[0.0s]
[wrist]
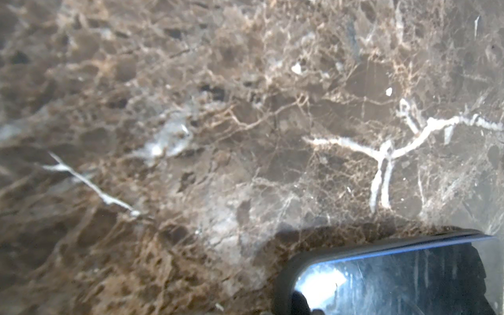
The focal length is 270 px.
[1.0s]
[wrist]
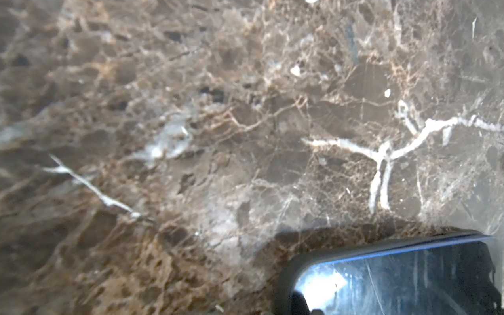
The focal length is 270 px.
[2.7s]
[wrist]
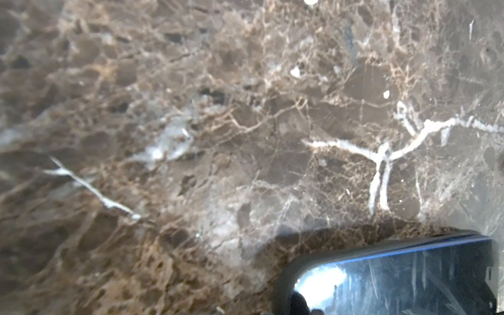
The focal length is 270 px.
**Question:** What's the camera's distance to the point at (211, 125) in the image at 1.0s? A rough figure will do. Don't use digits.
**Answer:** Ninety-four millimetres

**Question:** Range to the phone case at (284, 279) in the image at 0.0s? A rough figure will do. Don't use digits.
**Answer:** Ninety-one millimetres

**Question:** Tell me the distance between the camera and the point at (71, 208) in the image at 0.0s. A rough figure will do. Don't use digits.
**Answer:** Seventy-nine millimetres

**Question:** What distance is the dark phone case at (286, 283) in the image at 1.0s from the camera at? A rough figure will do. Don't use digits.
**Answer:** Eighty-nine millimetres

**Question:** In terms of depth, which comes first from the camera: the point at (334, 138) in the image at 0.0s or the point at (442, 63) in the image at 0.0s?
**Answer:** The point at (334, 138) in the image at 0.0s

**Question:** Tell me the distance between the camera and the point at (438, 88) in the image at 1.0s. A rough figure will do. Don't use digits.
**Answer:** One hundred forty-six millimetres

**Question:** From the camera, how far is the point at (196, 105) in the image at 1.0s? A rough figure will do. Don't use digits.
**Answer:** Ninety-three millimetres

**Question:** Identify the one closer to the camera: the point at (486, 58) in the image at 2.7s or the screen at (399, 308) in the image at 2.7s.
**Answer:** The screen at (399, 308) in the image at 2.7s

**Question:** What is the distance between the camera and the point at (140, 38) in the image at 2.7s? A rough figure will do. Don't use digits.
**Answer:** Eighty-eight millimetres

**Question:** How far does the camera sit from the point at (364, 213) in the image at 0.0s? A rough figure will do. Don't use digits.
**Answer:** One hundred eighteen millimetres

